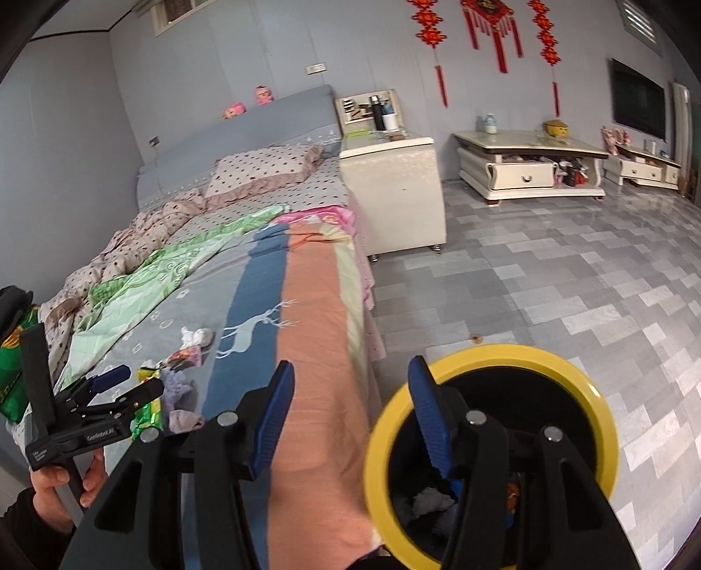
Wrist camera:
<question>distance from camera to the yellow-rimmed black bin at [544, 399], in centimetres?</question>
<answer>25.2 cm.</answer>
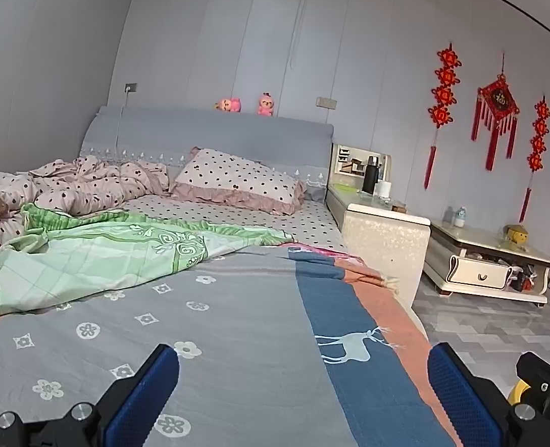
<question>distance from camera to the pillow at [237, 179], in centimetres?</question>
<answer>183.9 cm.</answer>
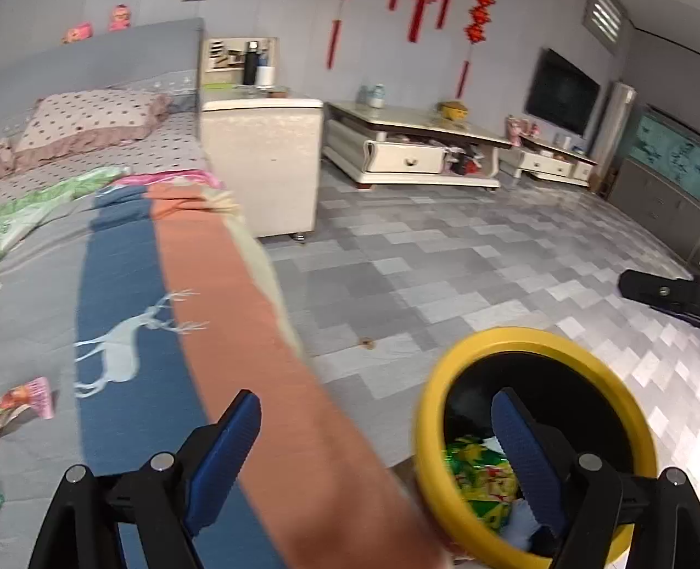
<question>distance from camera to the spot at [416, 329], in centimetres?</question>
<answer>110.9 cm.</answer>
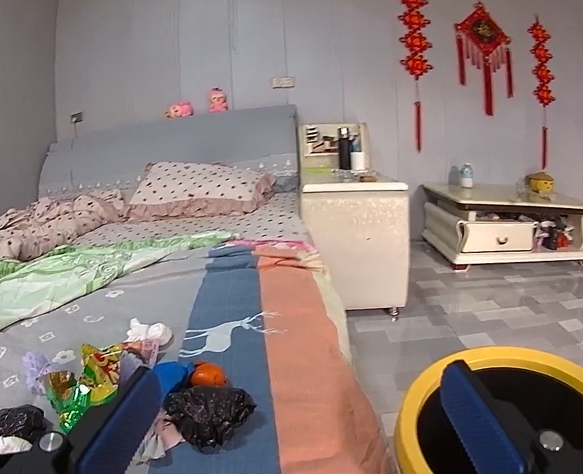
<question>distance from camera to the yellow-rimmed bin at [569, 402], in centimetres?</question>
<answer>28.6 cm.</answer>
